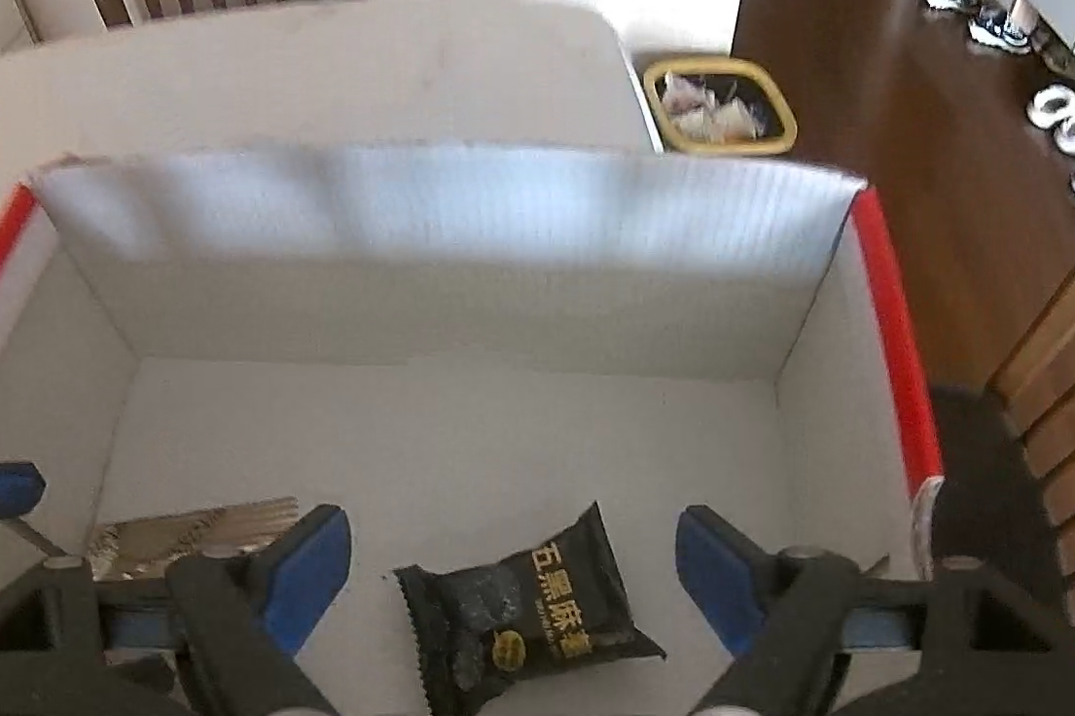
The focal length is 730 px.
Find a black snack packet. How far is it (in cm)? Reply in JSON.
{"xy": [523, 605], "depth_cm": 20.2}
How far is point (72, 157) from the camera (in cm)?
38.0
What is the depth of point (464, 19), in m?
0.431
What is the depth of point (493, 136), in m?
0.362
